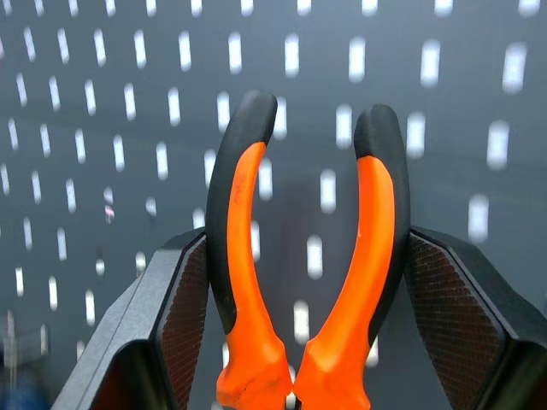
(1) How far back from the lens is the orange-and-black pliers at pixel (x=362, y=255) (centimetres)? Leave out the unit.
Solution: 8.2
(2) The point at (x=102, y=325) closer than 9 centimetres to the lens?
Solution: Yes
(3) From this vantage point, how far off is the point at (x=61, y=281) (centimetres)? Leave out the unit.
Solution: 15.1
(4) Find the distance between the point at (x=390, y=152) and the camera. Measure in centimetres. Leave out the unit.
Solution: 8.8
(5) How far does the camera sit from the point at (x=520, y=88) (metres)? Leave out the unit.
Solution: 0.100
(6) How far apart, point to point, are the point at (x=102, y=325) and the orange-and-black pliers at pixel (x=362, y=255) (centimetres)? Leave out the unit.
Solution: 5.8
